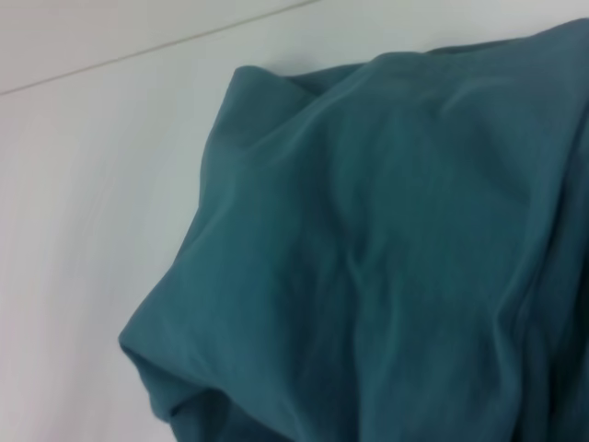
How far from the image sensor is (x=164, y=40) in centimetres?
42.2

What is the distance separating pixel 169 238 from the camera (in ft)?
1.18

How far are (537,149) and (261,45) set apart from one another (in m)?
0.21

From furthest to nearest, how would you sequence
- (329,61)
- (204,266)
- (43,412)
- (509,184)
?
(43,412), (329,61), (204,266), (509,184)

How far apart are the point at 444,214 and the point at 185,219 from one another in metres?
0.19

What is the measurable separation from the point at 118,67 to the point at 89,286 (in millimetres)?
177

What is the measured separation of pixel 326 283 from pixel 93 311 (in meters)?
0.22

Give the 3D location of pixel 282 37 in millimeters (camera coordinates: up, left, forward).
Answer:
(118, 11, 354)

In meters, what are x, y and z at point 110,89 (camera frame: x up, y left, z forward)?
(0.106, 0.149, 0.444)

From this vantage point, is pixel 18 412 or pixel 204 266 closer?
pixel 204 266

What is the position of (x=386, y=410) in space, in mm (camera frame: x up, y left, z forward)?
(-66, -31, 198)

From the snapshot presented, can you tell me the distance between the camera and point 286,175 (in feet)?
0.78

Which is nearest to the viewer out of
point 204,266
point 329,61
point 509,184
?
point 509,184

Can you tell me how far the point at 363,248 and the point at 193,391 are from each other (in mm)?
108

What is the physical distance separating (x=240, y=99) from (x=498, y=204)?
167 mm

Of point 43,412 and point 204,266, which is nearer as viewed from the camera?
point 204,266

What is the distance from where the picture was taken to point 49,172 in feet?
1.51

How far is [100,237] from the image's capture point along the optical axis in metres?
0.40

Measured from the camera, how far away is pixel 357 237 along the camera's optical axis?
226mm

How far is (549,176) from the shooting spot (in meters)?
0.19

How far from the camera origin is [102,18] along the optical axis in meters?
0.48

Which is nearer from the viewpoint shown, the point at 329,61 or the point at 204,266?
the point at 204,266

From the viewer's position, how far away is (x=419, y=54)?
0.916 ft
